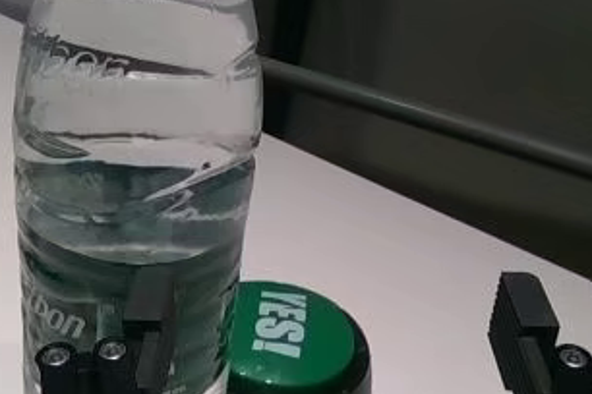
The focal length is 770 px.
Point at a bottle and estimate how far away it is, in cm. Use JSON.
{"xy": [136, 93], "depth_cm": 15.4}
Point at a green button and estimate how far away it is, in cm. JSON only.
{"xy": [291, 342], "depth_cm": 27.5}
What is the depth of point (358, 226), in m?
0.408
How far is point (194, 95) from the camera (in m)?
0.159
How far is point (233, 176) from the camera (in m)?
0.177
